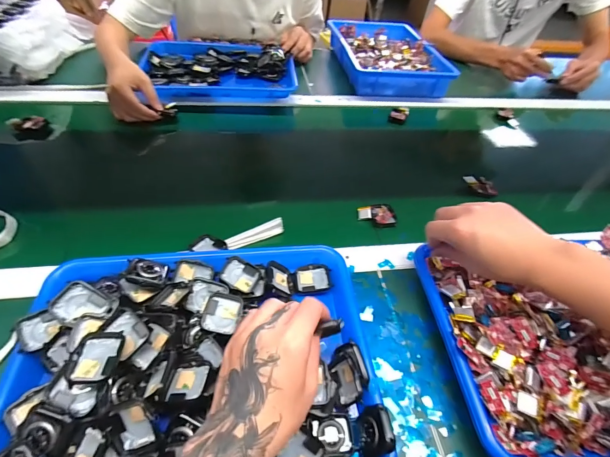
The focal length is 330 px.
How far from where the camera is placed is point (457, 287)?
382 mm

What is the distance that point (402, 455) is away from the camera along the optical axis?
0.304m

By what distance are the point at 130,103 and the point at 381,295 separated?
524mm

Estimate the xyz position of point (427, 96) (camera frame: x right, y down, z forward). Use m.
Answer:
(0.286, -0.310, 0.769)

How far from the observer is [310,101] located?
72.6cm

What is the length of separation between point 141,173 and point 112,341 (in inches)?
36.74

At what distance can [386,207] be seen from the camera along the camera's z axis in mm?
510

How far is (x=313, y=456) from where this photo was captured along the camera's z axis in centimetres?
27.9

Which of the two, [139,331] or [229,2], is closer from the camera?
[139,331]

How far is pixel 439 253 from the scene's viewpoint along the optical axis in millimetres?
396

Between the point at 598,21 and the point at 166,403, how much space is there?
55.25 inches

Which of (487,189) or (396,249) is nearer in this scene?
(396,249)

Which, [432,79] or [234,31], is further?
[234,31]

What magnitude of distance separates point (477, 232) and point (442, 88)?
56.4cm

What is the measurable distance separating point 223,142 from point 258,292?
810mm

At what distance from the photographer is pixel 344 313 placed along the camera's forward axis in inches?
14.40

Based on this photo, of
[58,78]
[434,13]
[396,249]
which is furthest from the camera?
[434,13]

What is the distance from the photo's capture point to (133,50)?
2.453 ft

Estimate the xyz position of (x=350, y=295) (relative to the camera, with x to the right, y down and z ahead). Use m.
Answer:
(0.052, 0.076, 0.376)

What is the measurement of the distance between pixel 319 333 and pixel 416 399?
0.134 metres

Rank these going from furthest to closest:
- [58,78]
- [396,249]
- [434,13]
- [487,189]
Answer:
[434,13] > [58,78] > [487,189] > [396,249]

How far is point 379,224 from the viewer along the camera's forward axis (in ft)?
1.605

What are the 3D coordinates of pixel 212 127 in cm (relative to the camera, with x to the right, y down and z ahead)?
(-29.7, -32.4, 105.6)
